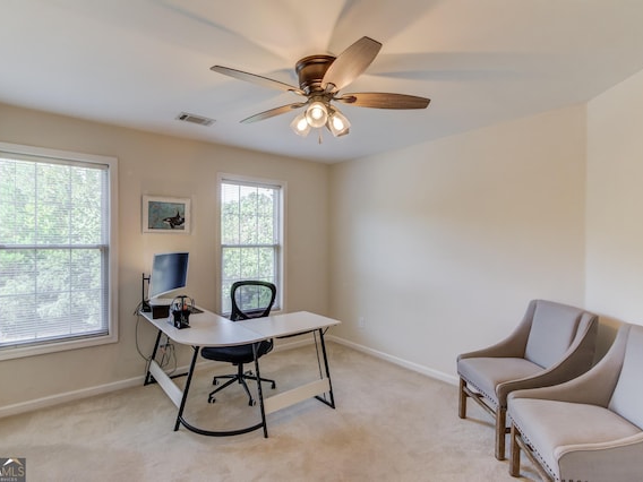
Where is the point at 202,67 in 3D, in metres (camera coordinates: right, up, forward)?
(-0.75, 1.09, 2.07)

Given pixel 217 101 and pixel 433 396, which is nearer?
pixel 217 101

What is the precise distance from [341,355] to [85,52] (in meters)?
3.74

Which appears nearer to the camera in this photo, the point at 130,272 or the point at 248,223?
the point at 130,272

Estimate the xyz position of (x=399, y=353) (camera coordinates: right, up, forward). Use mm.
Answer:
(904, -1317, 3872)

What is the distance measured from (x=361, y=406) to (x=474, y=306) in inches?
56.7

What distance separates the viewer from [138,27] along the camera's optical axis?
5.46ft

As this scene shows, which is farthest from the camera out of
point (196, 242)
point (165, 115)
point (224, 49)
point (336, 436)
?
point (196, 242)

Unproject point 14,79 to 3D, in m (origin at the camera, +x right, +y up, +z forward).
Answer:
(-2.09, 1.10, 2.21)

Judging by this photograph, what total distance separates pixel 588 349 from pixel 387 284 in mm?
2061

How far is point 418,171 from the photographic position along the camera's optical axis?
3.71 meters

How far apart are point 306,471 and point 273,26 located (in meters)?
2.55

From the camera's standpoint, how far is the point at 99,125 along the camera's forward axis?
3035 mm

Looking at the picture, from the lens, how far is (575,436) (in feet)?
5.28

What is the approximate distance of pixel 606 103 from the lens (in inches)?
94.5

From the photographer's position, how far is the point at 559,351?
236 centimetres

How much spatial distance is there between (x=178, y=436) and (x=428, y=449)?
1.77m

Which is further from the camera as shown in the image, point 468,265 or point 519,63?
point 468,265

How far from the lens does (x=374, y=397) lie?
9.92 feet

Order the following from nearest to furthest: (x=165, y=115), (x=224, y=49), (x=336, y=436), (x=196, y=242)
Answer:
(x=224, y=49) → (x=336, y=436) → (x=165, y=115) → (x=196, y=242)

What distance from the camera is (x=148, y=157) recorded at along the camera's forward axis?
10.9ft

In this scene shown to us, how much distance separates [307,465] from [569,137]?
3.11 metres

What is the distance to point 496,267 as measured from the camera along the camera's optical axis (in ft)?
10.1
